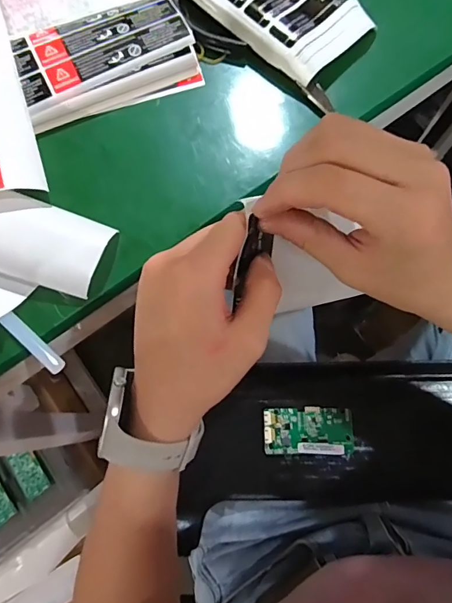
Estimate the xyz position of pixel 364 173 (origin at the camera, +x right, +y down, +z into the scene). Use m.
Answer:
(0.060, -0.056, 0.191)

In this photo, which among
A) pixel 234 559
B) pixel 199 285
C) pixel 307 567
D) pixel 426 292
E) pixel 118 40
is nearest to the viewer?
pixel 199 285

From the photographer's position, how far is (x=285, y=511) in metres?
0.45

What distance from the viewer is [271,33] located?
1.158 ft

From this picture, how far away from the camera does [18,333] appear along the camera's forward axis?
31.4cm

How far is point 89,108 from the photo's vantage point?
0.36 m

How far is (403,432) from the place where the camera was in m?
0.51

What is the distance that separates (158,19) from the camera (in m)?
0.36

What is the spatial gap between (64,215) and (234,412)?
0.939ft

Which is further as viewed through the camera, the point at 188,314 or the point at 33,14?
the point at 33,14

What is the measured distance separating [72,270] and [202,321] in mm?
153

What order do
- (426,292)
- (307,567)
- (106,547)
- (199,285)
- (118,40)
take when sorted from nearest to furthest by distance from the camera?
1. (199,285)
2. (426,292)
3. (106,547)
4. (118,40)
5. (307,567)

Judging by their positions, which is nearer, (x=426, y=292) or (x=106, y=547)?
(x=426, y=292)

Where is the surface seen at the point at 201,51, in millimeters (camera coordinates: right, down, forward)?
(-21, -213, 376)

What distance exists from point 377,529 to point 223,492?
16.4cm

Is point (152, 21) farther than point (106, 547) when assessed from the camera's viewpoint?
Yes

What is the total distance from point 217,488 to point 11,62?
44.5 cm

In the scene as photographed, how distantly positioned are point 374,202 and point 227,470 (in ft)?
1.25

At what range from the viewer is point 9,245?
31.8cm

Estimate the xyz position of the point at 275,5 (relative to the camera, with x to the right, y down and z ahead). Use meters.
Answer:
(0.040, -0.241, 0.359)

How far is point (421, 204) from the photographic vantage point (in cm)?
18.4

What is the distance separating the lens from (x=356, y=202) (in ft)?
0.63

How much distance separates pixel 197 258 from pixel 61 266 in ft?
0.51
